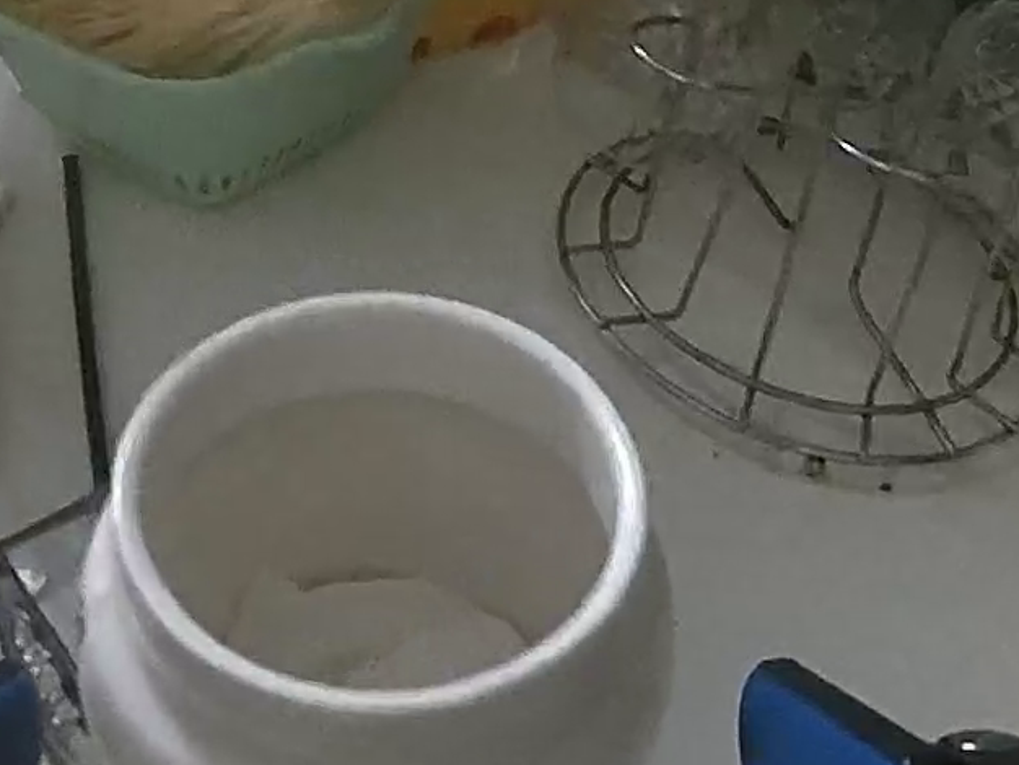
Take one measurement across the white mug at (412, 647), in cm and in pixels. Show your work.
Physical span: about 7.5 cm
Edges: (83, 647), (669, 647)
Span in pixels = 669 - 83 = 586 px
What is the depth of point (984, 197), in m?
0.35
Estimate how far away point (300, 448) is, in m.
0.16
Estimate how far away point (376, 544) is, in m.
0.16
